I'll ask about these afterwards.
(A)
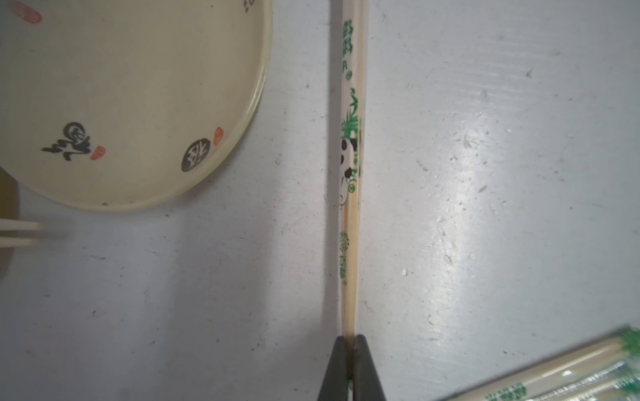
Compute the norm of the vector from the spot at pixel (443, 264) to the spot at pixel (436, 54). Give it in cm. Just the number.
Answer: 9.5
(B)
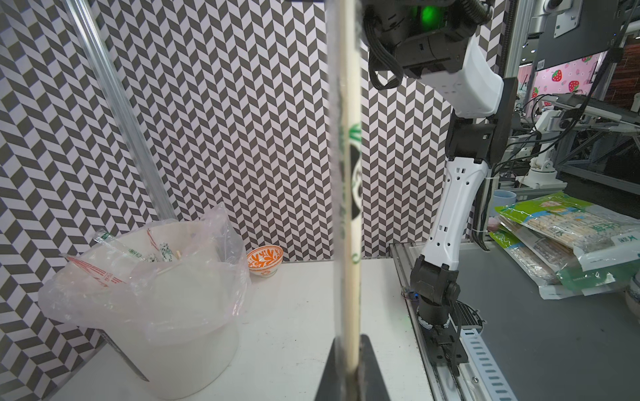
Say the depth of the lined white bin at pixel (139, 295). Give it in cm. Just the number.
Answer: 28.0
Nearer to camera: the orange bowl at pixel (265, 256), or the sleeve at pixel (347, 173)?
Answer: sleeve
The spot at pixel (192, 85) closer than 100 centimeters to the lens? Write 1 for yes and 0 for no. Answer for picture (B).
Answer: 1
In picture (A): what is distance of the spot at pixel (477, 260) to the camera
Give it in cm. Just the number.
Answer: 11.0
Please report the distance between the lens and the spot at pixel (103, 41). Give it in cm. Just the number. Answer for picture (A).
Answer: 11.4
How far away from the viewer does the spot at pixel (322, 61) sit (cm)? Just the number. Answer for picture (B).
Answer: 54.0
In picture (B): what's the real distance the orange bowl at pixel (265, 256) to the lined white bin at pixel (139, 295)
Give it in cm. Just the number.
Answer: 40.5
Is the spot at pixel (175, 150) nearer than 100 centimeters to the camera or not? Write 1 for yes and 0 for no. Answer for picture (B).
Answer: 1
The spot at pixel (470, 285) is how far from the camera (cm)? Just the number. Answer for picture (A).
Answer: 11.1
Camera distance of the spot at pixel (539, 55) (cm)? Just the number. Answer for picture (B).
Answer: 58.5
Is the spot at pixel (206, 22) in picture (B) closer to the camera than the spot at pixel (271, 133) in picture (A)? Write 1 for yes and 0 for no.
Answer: 0
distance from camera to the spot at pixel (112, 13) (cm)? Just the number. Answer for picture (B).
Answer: 50.1
